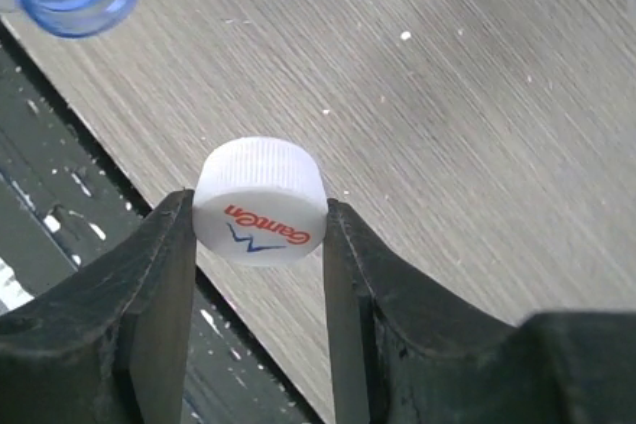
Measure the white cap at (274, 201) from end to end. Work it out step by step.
Actual size ≈ 2.8 cm
Edge pixels: (192, 201), (327, 201)
Apparent size = 327 - 192 = 135 px
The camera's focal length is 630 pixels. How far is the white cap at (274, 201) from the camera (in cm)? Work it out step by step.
Depth = focal length × actual size / apparent size = 630 × 2.8 / 135 = 13.1 cm
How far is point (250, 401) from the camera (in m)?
0.411
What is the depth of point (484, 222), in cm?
35.7
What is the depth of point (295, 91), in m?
0.368
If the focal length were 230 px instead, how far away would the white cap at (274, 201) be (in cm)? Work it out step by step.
Depth = focal length × actual size / apparent size = 230 × 2.8 / 135 = 4.8 cm
